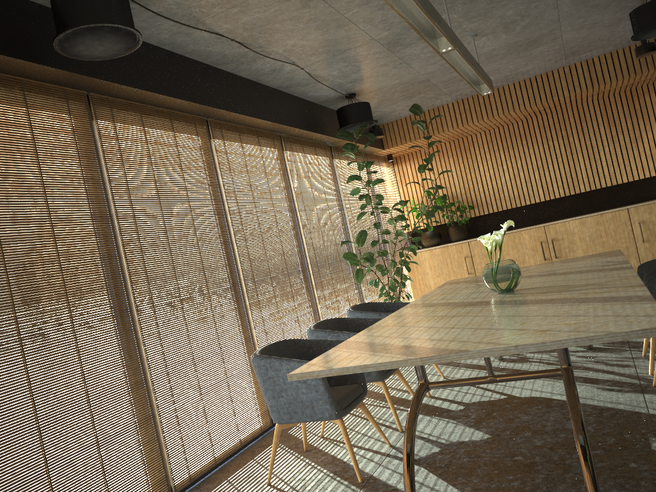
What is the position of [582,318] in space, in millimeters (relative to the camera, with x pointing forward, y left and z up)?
(2821, -1261, -358)

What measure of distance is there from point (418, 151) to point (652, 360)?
658cm

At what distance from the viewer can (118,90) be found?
428 centimetres

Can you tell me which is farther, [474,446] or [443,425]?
[443,425]

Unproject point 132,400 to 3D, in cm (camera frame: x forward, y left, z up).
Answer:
(399, 137, -108)

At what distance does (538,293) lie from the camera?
13.2ft

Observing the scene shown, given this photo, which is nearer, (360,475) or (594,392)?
(360,475)

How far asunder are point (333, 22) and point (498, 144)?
235 inches

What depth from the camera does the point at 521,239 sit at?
30.6 ft

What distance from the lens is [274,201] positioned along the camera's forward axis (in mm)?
6390

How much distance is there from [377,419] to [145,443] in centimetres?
199

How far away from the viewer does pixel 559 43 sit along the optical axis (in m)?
7.14

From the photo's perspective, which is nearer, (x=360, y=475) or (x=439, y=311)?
(x=360, y=475)

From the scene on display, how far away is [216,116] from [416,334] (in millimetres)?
3209

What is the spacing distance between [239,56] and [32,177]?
2.35 m

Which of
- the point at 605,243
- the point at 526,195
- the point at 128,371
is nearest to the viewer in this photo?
the point at 128,371

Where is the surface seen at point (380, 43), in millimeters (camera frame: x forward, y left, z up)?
(5760, -529, 2049)

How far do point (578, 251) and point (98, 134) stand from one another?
745cm

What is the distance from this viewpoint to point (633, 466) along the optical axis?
315 cm

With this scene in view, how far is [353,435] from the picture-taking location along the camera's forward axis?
474 cm

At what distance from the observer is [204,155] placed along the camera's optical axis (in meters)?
5.37

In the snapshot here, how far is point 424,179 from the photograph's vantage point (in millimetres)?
7720

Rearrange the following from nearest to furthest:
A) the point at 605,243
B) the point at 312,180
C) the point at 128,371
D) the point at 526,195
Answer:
the point at 128,371 → the point at 312,180 → the point at 605,243 → the point at 526,195
